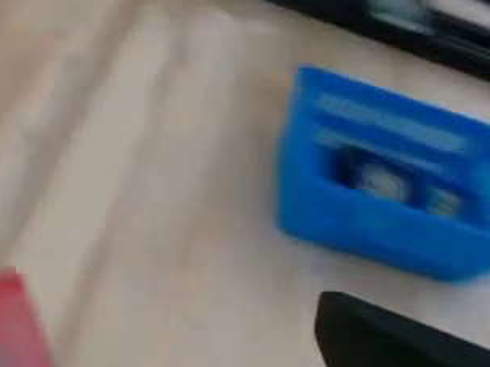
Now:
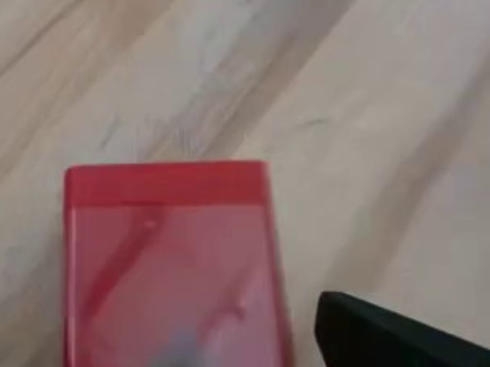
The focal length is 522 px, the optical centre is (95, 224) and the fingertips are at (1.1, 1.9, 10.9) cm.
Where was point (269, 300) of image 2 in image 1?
[32, 334]
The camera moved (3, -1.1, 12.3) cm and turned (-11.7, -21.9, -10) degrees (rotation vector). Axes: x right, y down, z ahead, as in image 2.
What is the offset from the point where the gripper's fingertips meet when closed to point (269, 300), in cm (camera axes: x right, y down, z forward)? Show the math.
Match in image 1: (32, 334)
Lens distortion: small
With the camera's turn undone = (32, 334) rotated by (11.7, 21.9, 10) degrees = (225, 231)
Disparity in y = 231 − 300 = -69 px
Pixels from centre = 231 − 224 = 7 px
Depth = (focal length × move down − pixels from centre × move ahead) / disparity = (522 × (-1.1) − 7 × 12.3) / (-69) = (-574.2 − 86.1) / (-69) = -660.3 / (-69) = 9.6 cm
Right of the camera = (x − centre x) × depth / focal length = (269 − 95) × 9.6 / 522 = 3.2 cm
Down from the camera = (y − centre y) × depth / focal length = (300 − 224) × 9.6 / 522 = 1.4 cm
Offset = (right, down, depth) − fingertips = (3.2, 1.4, 9.6) − (1.1, 1.9, 10.9) = (2.1, -0.5, -1.3) cm
Between the fingers? maybe
